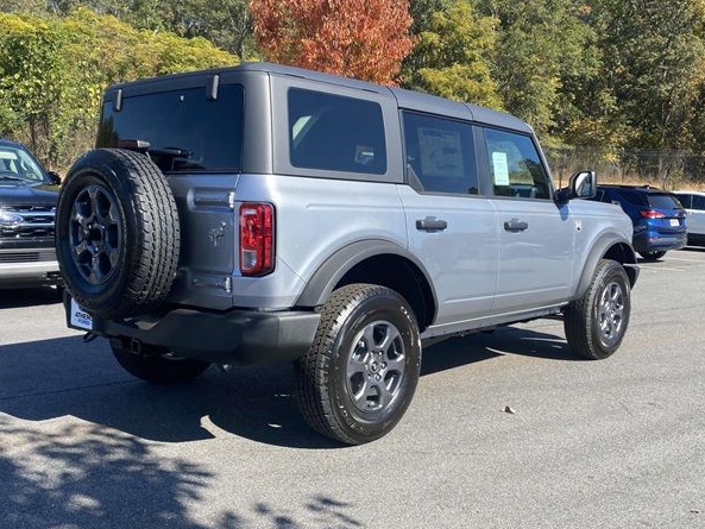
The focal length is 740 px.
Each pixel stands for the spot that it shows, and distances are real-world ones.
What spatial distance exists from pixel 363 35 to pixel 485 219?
45.9ft

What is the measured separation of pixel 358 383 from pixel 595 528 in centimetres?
155

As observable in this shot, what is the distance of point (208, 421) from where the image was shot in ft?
15.8

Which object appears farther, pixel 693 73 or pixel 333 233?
pixel 693 73

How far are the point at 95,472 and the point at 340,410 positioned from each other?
4.41 feet

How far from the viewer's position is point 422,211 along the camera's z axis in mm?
4783

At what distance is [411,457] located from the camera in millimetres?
4278

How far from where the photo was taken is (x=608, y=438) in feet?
15.4

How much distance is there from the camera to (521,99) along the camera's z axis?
33.4m

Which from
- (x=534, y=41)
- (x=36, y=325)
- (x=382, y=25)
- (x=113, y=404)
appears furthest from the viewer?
(x=534, y=41)

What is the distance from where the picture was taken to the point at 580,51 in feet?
121

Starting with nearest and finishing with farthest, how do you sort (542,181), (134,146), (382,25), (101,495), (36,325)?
1. (101,495)
2. (134,146)
3. (542,181)
4. (36,325)
5. (382,25)

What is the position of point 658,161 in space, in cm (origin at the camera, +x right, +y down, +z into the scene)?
(1404, -475, 3431)

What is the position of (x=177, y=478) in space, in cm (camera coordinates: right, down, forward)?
(-91, 112, 387)

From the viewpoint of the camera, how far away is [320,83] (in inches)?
172

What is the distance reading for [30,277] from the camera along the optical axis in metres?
7.91

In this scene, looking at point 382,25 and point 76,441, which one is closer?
point 76,441

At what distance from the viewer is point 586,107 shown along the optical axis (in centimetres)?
4008

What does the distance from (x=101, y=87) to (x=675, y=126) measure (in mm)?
30375

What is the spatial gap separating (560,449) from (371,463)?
3.87ft

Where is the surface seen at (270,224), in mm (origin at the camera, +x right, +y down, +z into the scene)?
(-425, -209, 3853)

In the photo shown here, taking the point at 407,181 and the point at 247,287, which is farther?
the point at 407,181

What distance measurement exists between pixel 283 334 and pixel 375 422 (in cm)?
92
